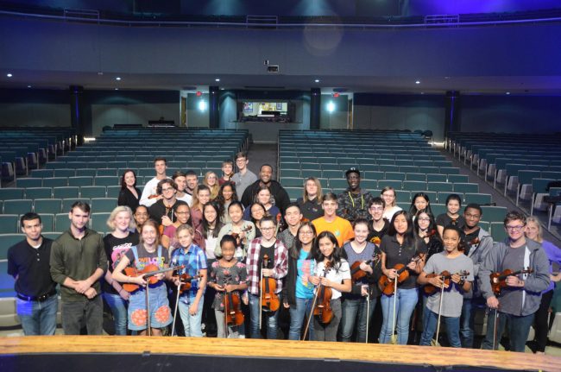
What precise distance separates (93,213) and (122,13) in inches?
349

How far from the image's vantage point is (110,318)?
4.46 m

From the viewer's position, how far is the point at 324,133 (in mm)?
14633

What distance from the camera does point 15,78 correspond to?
14719 mm

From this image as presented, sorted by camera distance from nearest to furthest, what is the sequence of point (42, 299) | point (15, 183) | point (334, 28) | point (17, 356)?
point (17, 356)
point (42, 299)
point (15, 183)
point (334, 28)

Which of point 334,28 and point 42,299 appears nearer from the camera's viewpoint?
point 42,299

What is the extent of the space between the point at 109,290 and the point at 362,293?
213 cm

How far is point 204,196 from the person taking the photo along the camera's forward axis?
15.6 ft

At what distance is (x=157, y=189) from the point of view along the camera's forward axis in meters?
5.35

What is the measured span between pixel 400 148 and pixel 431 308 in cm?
883

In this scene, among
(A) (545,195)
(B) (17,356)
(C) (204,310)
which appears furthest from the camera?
(A) (545,195)

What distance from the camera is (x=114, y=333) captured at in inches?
164

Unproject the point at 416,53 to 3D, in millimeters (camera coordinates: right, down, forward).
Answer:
(3958, -3870, 12891)

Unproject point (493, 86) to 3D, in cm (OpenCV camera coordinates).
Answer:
(740, -345, 1540)

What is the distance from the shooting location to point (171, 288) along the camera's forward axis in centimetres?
382

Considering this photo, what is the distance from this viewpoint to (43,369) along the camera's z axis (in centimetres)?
233

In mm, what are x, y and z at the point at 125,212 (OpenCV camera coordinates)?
(-1277, 221, 3650)

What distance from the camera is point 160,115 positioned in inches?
791

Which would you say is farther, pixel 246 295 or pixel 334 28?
pixel 334 28

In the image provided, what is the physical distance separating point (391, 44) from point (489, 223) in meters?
8.16

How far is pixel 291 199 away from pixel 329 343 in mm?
4866

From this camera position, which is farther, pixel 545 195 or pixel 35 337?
pixel 545 195

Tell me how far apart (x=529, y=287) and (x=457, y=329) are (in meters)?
0.64
